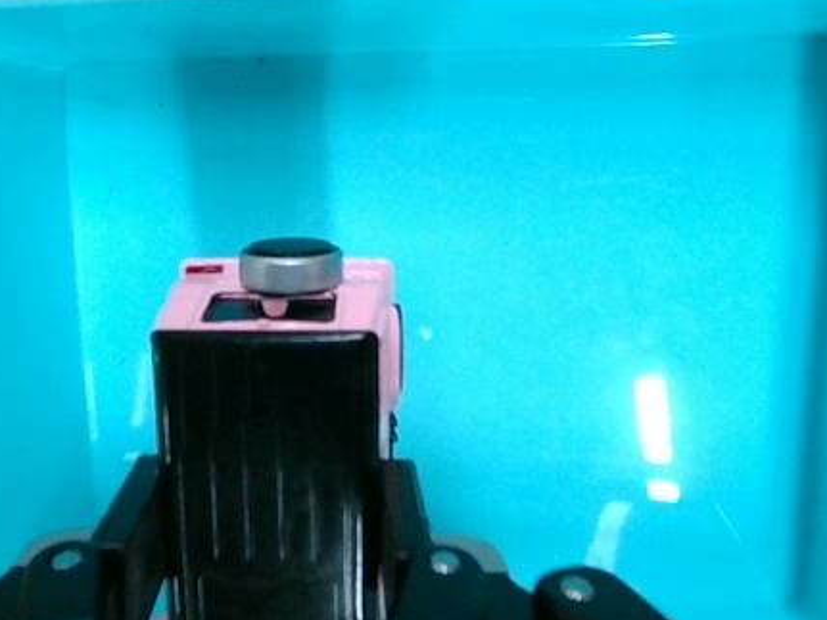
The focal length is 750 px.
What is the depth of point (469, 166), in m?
0.278
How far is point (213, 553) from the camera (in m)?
0.141
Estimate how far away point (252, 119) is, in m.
0.288
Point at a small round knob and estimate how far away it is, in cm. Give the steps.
Location: (288, 265)
Edge pixels: (240, 266), (342, 266)
Apparent size = 342 − 240 = 102 px
True size ≈ 2.1 cm
Depth = focal length × true size / apparent size = 750 × 2.1 / 102 = 15.4 cm
